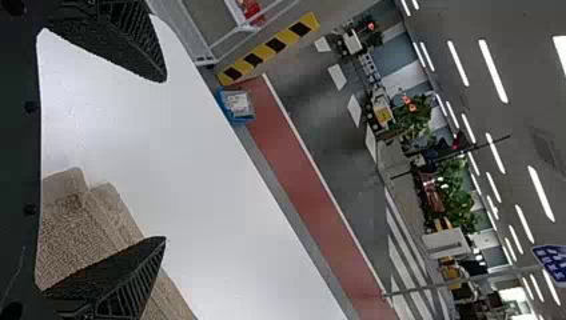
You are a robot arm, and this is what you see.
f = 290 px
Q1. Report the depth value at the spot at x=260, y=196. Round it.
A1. 44 centimetres.

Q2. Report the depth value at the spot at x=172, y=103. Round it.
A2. 36 centimetres.

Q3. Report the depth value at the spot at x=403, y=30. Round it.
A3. 1186 centimetres.

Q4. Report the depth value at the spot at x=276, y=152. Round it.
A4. 247 centimetres.

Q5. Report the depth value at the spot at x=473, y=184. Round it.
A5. 1149 centimetres.

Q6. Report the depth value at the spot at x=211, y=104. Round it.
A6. 43 centimetres.

